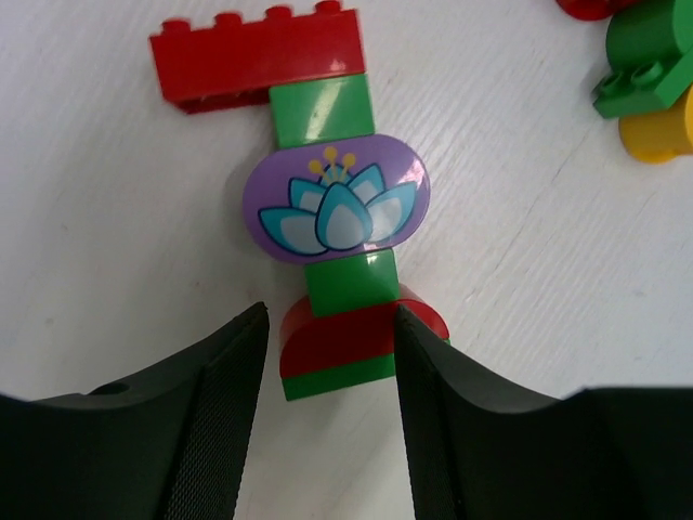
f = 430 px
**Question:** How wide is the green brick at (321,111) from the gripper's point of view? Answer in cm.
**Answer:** 1.9 cm

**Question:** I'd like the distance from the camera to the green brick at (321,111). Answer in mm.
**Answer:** 136 mm

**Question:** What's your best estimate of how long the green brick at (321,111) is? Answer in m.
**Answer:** 0.032 m

